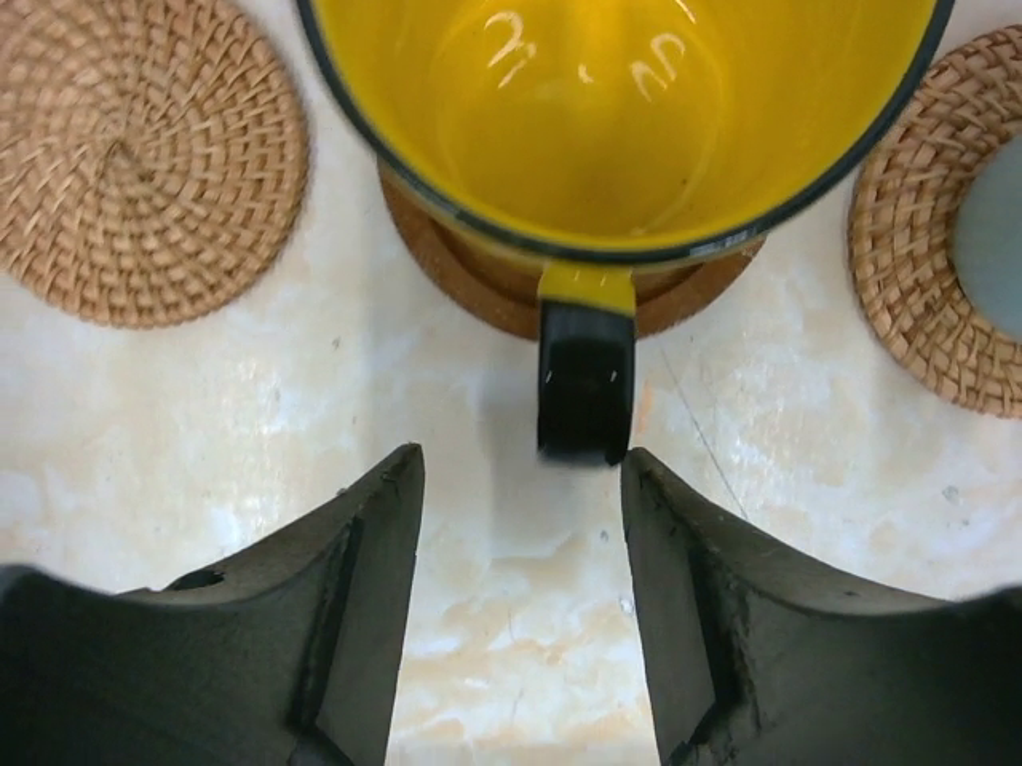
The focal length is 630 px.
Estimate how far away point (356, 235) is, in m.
0.176
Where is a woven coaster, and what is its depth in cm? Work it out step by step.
Position in the image: (963, 115)
Endpoints: (935, 66), (935, 391)
Span in the image = 391 - 66 = 325 px
Real span: about 8.8 cm
Depth = focal length * real span / span in the image = 630 * 8.8 / 325 = 17.1 cm
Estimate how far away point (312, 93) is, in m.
0.172
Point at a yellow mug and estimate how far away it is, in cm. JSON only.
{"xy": [594, 139], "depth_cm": 16.4}
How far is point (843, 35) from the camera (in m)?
0.093
